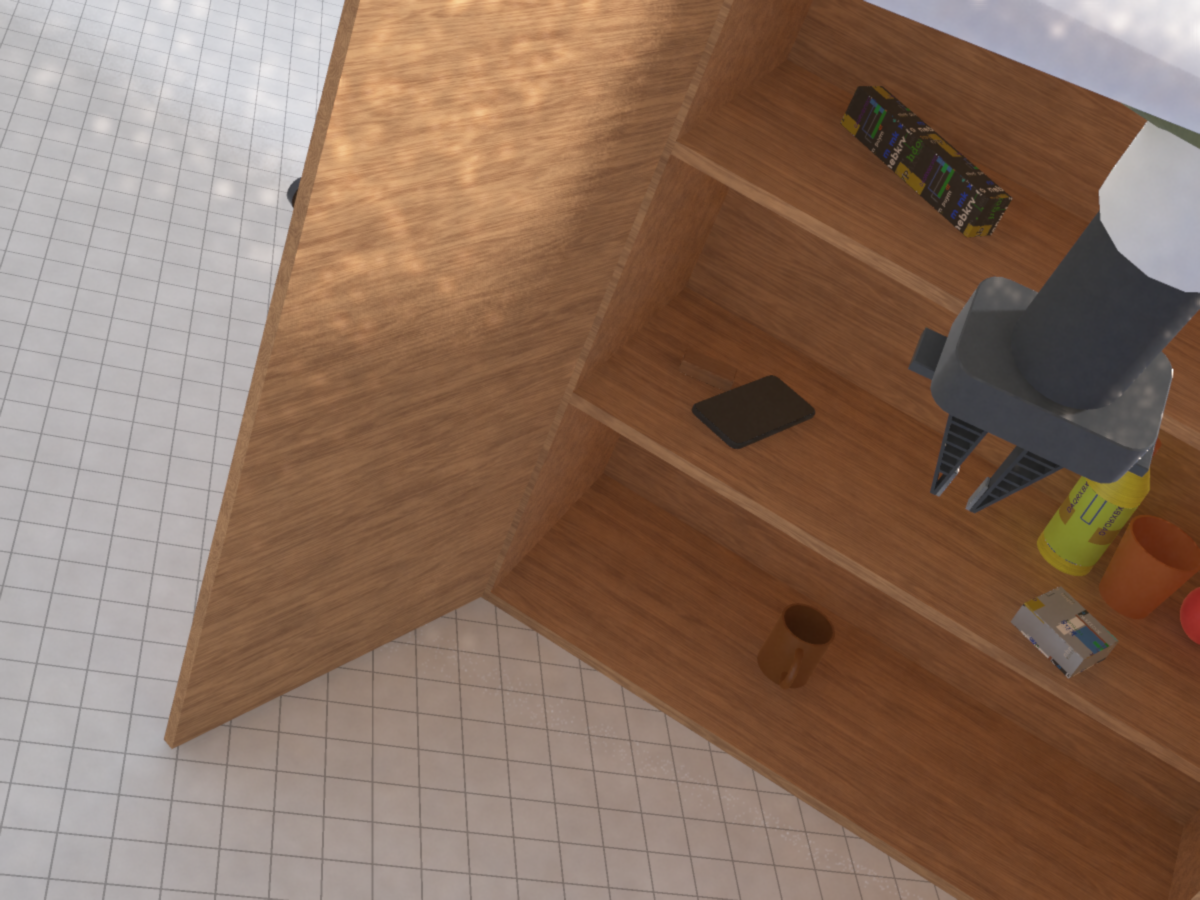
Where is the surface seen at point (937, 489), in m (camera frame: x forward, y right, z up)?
(0.632, 0.138, -0.016)

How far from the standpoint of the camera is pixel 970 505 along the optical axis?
2.075 ft

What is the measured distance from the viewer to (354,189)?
1142mm

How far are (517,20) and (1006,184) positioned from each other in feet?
2.166

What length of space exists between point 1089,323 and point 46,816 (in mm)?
1178

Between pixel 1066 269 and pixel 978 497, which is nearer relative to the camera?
pixel 1066 269

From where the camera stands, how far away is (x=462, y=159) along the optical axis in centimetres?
121.5

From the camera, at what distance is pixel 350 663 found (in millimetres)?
1656

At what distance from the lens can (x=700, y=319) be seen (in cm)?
179.6

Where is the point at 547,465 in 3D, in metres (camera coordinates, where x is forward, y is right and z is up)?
(1.688, -0.057, -0.017)

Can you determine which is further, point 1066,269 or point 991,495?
point 991,495

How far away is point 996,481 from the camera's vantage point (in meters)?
0.611

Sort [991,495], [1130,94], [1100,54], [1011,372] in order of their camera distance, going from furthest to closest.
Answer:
[991,495] → [1011,372] → [1130,94] → [1100,54]

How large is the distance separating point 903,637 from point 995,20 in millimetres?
1718

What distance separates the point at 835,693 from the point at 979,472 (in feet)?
1.057

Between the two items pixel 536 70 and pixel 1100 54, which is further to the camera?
pixel 536 70

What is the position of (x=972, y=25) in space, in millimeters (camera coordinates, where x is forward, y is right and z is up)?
(273, 66, 75)

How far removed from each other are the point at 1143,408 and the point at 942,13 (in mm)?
316

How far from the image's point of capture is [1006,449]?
1.753 meters

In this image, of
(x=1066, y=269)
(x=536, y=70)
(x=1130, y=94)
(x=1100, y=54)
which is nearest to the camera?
(x=1100, y=54)

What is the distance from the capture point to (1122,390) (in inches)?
20.94

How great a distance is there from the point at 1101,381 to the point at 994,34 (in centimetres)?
26.5

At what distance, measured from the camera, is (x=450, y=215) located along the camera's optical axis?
1.252m
